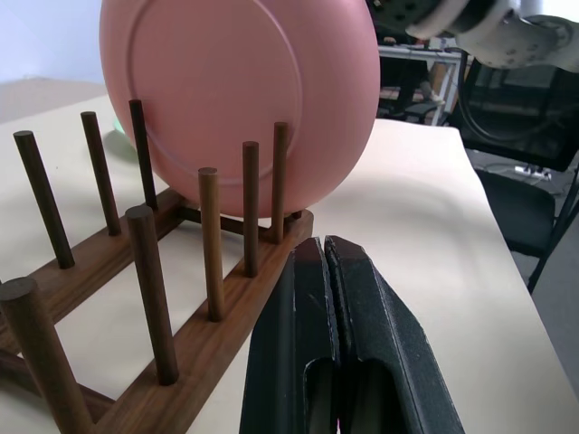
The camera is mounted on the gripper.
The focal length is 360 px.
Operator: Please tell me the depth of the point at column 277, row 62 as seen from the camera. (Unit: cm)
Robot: 18.4 cm.
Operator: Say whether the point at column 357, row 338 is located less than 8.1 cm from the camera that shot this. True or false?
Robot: True.
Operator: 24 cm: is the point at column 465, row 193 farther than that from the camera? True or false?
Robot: True.
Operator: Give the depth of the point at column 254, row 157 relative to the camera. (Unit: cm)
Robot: 16.8 cm.
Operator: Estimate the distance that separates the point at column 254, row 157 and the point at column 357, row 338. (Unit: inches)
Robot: 4.7 in.
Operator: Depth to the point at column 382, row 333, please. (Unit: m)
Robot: 0.063 m.
